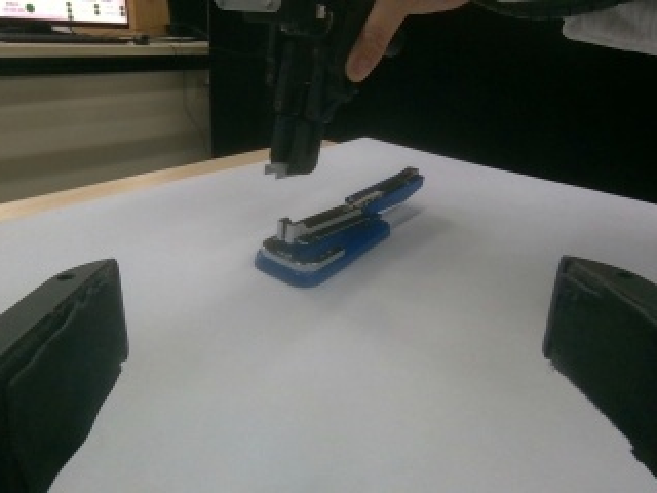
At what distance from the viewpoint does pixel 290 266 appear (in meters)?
0.320

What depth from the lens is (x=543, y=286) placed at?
1.183 ft

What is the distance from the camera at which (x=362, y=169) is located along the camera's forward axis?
0.584 metres

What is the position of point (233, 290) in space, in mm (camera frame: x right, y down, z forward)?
(-67, 31, 307)

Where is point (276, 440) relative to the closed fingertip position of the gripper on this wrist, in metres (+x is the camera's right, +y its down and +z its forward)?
(-0.024, 0.081, 0.088)

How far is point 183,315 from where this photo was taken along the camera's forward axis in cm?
27.5

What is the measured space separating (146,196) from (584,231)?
446 mm

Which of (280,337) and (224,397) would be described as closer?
(224,397)

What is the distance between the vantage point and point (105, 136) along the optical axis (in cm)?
150.5

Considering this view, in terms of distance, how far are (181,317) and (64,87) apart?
1.425 meters

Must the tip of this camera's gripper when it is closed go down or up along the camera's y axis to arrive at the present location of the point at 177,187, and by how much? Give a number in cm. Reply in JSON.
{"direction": "up", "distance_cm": 7.0}

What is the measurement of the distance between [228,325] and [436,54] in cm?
87.6

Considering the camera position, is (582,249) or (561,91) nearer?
(582,249)

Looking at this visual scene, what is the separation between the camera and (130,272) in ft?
1.015

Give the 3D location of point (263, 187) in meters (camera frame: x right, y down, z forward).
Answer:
(-0.072, -0.064, 0.488)

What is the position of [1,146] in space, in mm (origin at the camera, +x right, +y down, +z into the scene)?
(-996, -304, 1265)

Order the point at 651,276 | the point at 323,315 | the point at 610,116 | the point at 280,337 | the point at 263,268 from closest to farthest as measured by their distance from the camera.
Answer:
the point at 280,337 → the point at 323,315 → the point at 263,268 → the point at 651,276 → the point at 610,116

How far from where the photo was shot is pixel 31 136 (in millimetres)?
1321

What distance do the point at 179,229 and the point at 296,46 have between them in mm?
180

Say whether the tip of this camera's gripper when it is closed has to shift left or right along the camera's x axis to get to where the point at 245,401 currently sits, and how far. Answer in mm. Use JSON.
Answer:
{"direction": "left", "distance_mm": 41}

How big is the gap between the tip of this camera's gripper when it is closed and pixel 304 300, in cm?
19.4

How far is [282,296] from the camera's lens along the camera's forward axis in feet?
1.008

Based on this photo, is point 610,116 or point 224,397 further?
point 610,116

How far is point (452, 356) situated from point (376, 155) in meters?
0.428

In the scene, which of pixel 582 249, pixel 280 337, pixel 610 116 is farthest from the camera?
pixel 610 116

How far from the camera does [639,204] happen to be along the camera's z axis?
57.6cm

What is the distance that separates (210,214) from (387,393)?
0.250 metres
